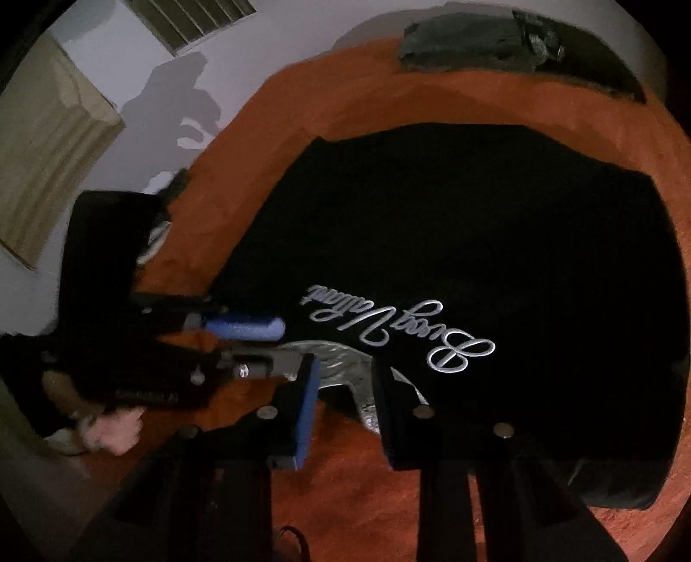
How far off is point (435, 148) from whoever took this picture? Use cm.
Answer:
26.1 cm
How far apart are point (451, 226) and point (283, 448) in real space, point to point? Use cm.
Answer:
22.5 cm
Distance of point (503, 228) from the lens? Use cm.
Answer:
20.7 cm
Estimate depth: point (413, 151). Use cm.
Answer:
27.4 cm
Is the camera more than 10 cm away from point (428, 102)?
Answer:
yes
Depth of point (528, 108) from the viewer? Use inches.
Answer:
8.4 in
